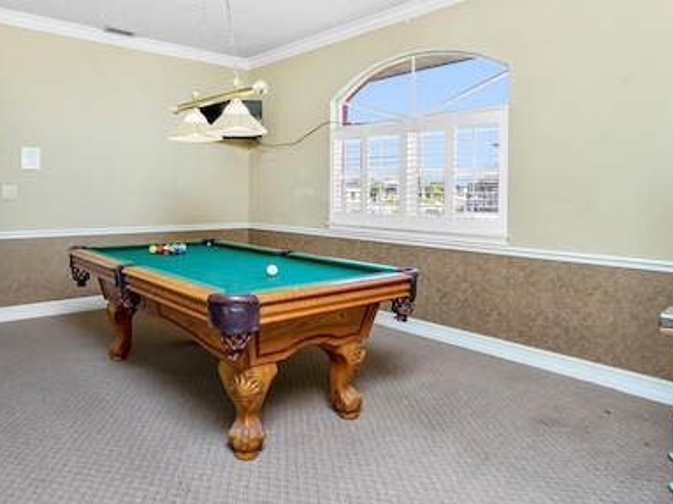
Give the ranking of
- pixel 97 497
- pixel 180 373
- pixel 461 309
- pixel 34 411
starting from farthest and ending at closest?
1. pixel 461 309
2. pixel 180 373
3. pixel 34 411
4. pixel 97 497

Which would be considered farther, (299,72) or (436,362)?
(299,72)

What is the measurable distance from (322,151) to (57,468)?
12.1 ft

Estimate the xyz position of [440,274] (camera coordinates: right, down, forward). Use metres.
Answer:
(0.82, 0.17, 4.22)

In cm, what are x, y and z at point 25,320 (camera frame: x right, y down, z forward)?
(-281, 61, 439)

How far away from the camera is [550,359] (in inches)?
143

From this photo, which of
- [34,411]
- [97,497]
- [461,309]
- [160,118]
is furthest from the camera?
[160,118]

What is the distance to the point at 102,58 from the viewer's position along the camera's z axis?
4.68 meters

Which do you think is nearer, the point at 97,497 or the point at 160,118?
the point at 97,497

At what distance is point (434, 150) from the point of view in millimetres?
4244

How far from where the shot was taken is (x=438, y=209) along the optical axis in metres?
4.25

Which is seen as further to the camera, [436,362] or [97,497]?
[436,362]

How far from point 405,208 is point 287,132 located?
70.0 inches

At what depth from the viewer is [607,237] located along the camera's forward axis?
3360 millimetres

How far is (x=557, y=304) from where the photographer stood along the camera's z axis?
11.8 feet

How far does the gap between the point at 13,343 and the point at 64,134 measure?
1.97 m

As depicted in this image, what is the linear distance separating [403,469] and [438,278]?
6.95ft

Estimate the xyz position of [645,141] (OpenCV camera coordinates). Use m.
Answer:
(1.82, -0.67, 3.14)

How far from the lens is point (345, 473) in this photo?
7.42ft

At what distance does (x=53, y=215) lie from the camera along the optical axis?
4538mm

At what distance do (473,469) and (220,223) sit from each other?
416 centimetres

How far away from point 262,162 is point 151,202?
1.36m

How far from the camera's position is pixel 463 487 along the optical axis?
7.26ft
